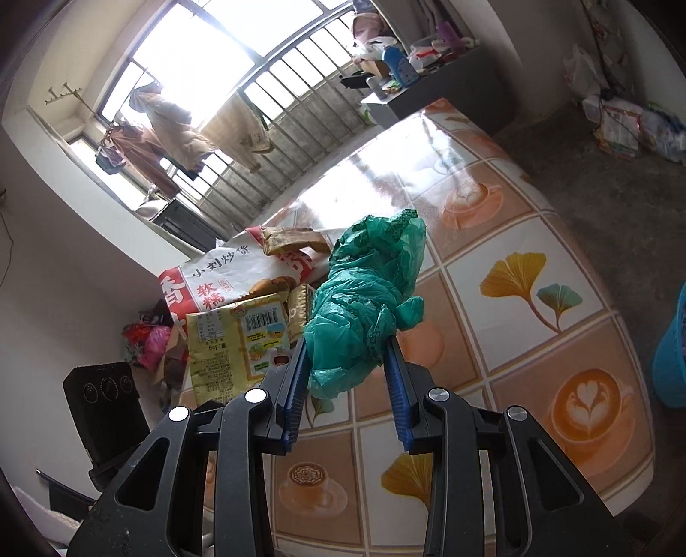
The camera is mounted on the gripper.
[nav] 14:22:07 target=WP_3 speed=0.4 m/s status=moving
At what distance from the camera does point (419, 308) appear (millimeters)? Just the number.
125
Estimate how far from the lens the crumpled green plastic bag near (365, 300) is. Measure in millimeters. Just the number.
129
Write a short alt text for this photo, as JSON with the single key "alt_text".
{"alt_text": "Two dark gripper jaws at a bunched-up green bag on a table with a coffee-cup and leaf pattern, with laundry hanging by a bright window behind."}
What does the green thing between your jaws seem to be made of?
Thin plastic
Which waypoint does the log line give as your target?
WP_3
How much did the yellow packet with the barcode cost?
I can't tell what the packet cost from a photo.
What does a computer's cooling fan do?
It moves air through the computer to carry heat away from its parts.
How far does point (198, 221) sit from the crumpled green plastic bag near (365, 300) (millimeters)? Just the number.
2003
How far does the patterned tablecloth near (536, 343) lie from the point of view of this shot (millimeters)? Just the number.
123
